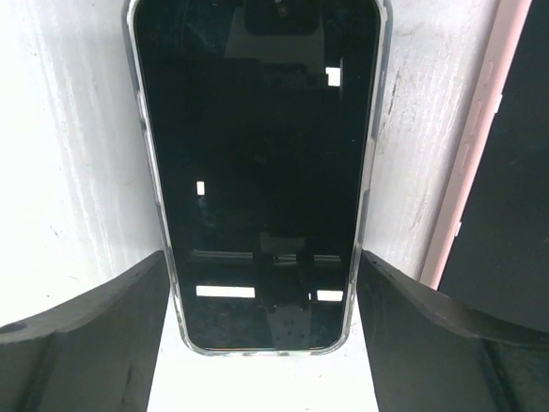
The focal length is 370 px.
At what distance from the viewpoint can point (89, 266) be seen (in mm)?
160

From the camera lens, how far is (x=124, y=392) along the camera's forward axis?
0.08 meters

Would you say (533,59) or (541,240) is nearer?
(533,59)

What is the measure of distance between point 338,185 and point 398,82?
40 mm

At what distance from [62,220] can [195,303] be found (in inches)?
2.55

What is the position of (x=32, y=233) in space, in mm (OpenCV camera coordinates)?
(-102, 12, 151)

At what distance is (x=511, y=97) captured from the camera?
0.12 m

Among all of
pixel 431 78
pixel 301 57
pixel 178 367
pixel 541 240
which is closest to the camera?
pixel 301 57

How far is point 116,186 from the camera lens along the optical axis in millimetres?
142

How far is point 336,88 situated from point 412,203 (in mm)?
63

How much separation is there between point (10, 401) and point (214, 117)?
88 millimetres

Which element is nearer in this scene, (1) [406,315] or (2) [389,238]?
(1) [406,315]

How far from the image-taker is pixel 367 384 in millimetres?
101

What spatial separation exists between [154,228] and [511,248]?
0.15 meters

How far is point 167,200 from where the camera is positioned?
0.422 feet

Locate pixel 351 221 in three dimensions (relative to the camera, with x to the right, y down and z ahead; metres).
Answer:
(0.028, 0.006, 0.135)

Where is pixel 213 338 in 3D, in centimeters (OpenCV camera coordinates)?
(-2.7, 5.9, 16.3)

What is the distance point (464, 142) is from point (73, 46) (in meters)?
0.14

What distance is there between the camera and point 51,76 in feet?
0.40

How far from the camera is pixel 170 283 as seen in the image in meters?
0.11

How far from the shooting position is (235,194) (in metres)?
0.13

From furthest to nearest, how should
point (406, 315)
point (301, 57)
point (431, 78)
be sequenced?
point (431, 78)
point (301, 57)
point (406, 315)
